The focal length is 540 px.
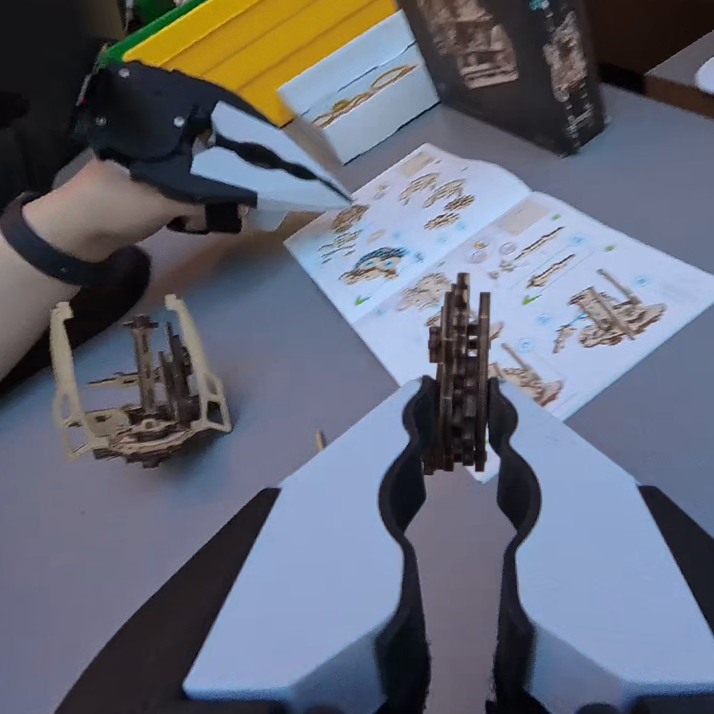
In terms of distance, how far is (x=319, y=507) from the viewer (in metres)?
0.091

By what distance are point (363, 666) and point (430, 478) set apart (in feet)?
0.555

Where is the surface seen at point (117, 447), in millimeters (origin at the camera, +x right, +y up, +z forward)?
(-116, -51, 305)

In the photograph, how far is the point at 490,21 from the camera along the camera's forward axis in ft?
1.110

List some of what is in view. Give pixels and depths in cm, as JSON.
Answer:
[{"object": "upright wooden gear assembly", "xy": [459, 367], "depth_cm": 13.3}]

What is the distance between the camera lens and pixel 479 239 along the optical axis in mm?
329

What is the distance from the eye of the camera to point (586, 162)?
1.088 feet

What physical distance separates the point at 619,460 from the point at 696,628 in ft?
0.466

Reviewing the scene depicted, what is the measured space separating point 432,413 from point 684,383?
0.129m

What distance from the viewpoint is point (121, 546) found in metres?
0.308

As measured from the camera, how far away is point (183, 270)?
52.3 centimetres

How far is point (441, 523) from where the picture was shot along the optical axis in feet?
0.692

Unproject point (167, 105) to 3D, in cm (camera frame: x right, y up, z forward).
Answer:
(-10.8, 15.2, 39.7)

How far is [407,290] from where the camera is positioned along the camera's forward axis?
0.331 metres
